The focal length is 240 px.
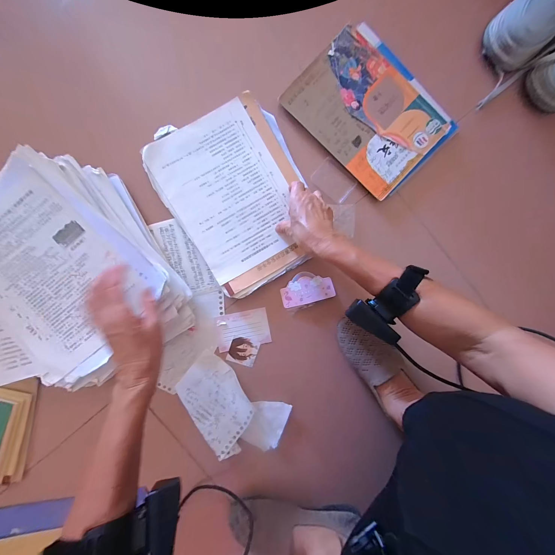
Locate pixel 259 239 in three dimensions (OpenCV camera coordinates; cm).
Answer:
(-3.2, -6.8, 42.3)

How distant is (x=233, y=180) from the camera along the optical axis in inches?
16.42

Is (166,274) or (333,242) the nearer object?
(333,242)

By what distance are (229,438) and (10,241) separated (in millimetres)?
460

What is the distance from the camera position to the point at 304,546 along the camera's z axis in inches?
14.49

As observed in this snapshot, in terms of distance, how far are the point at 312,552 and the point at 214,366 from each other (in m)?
0.31

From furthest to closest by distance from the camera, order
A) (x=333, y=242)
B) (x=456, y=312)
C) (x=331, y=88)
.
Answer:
(x=331, y=88)
(x=333, y=242)
(x=456, y=312)

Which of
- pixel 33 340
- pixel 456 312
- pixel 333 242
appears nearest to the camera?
pixel 456 312

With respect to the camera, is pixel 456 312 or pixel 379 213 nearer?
pixel 456 312

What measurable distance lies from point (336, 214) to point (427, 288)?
0.21 m

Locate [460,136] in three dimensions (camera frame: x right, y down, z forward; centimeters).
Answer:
(34.8, -26.9, 45.4)

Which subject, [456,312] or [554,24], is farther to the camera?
[554,24]

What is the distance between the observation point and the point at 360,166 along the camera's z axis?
42.5cm

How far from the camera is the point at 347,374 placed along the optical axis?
0.44 metres

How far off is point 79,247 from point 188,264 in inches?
6.29

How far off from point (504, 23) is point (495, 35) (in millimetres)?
16

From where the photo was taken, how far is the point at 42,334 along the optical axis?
0.37 metres

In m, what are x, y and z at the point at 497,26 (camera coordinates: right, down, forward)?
(0.374, -0.427, 0.406)

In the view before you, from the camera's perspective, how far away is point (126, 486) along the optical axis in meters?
0.24

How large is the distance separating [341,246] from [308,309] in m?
0.17

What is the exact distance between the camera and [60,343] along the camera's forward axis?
369 mm

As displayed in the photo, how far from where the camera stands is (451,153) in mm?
470

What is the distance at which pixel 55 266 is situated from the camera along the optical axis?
369mm
